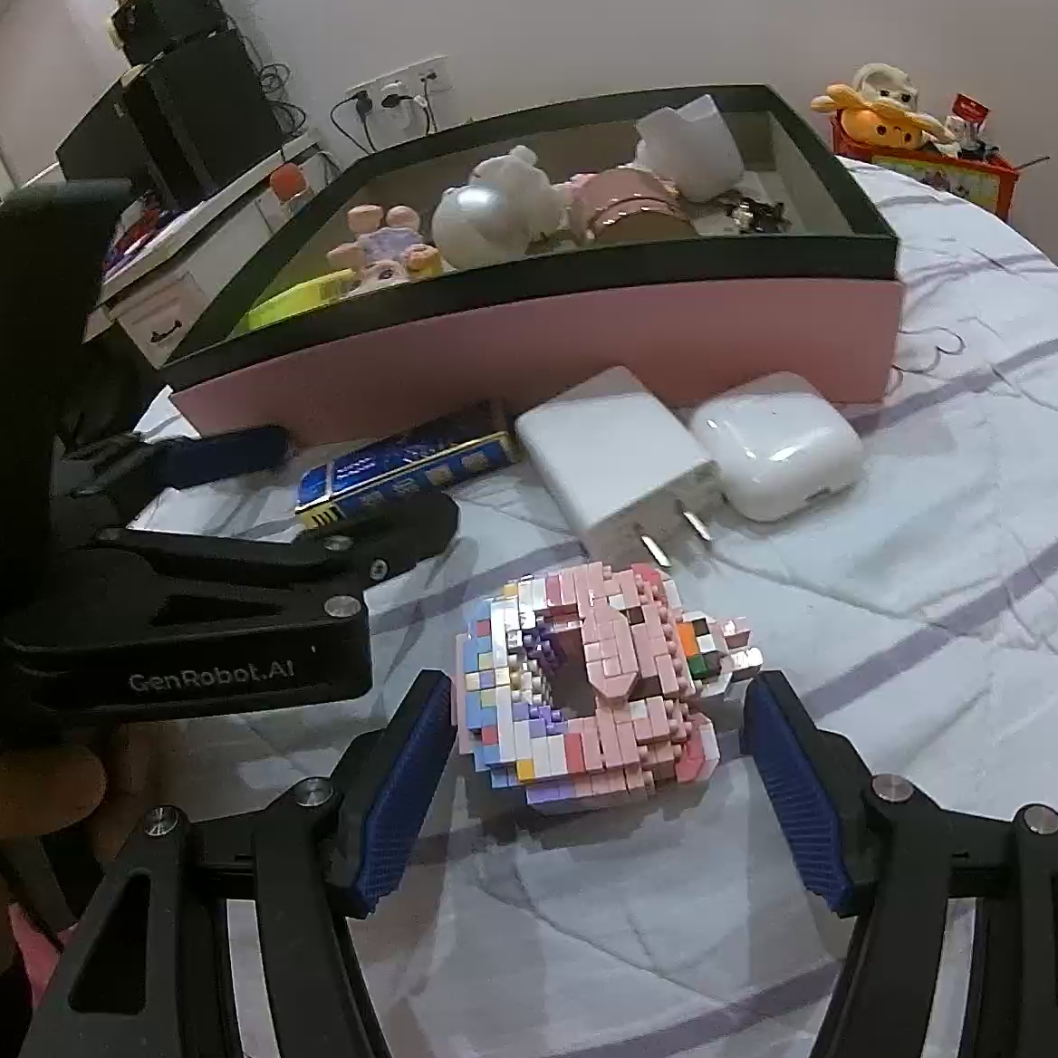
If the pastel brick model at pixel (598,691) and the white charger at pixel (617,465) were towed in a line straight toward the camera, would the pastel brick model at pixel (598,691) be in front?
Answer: yes
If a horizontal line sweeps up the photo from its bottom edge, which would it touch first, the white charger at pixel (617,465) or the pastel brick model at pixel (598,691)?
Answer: the pastel brick model
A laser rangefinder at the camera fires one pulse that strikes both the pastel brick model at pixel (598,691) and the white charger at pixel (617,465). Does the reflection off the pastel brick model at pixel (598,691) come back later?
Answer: no
